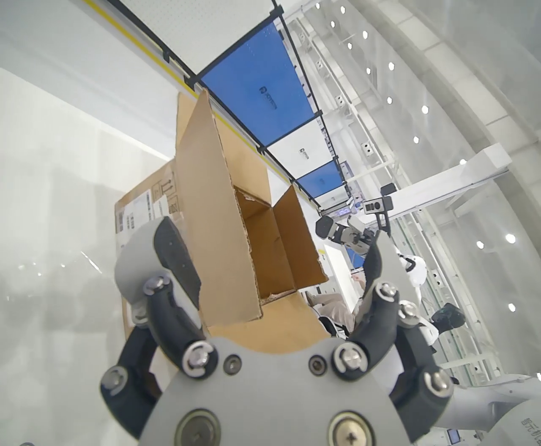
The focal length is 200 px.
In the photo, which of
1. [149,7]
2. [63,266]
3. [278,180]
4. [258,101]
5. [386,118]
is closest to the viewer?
[63,266]

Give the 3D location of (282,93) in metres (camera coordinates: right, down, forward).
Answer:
(0.084, -1.648, 2.539)

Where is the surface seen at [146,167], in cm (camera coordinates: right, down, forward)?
(-28.7, -12.2, 43.8)

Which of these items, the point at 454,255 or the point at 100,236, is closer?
the point at 100,236

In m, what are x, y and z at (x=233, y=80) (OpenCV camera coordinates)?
(-0.485, -1.611, 2.227)

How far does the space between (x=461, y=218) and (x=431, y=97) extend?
4717mm

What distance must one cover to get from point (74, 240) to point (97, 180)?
0.382ft

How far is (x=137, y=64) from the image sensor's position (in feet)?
4.965

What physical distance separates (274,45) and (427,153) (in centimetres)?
750.1

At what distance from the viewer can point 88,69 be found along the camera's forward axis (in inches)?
43.47

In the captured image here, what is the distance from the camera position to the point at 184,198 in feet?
0.837

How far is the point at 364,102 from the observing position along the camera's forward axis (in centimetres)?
799.6

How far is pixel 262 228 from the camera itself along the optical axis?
0.540 meters

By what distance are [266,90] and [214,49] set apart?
0.734m

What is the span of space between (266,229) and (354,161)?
26.778 feet

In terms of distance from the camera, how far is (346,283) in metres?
1.876

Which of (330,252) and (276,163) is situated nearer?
(330,252)

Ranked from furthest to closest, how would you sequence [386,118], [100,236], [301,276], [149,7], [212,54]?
[386,118]
[212,54]
[149,7]
[301,276]
[100,236]

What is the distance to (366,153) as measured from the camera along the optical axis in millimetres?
7591

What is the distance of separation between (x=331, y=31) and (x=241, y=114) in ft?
29.283

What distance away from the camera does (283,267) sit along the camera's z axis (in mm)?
489

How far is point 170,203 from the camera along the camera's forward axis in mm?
274

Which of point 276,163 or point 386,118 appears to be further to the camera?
point 386,118
